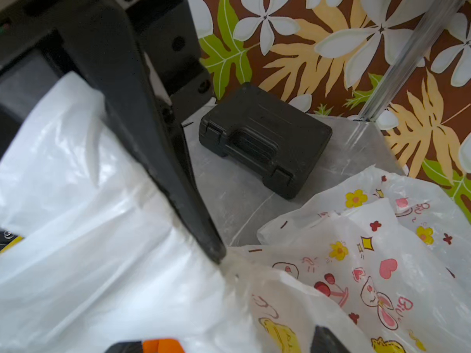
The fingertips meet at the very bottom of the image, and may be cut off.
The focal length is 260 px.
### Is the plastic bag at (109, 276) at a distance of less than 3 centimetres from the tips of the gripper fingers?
No.

